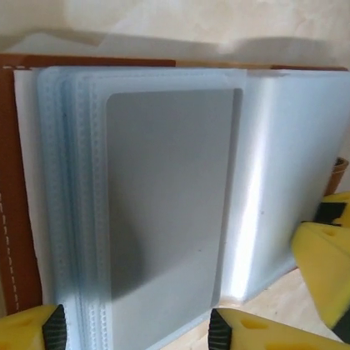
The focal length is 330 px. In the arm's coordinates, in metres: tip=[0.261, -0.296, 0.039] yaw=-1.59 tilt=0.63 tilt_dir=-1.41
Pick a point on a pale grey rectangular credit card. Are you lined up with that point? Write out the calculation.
Pale grey rectangular credit card: pixel (166, 216)
Going straight down, the gripper lands at: (120, 306)
Offset right in the image ≈ 0.017 m
Offset up in the image ≈ 0.025 m
Image right, in the arm's axes = (cos(yaw), sin(yaw)) = (cos(-1.59), sin(-1.59)) = (-0.019, -1.000)
Image up, in the arm's axes = (-sin(yaw), cos(yaw)) = (1.000, -0.019)
Move = offset right × image right + offset up × image up = 0.017 × (-0.019, -1.000) + 0.025 × (1.000, -0.019) = (0.025, -0.017) m
Target = tip + move = (0.261, -0.296) + (0.025, -0.017) = (0.286, -0.313) m
Length of the move = √(0.025² + (-0.017)²) = 0.030 m
Lined up (within 0.02 m)? 0.030 ≥ 0.02, so no
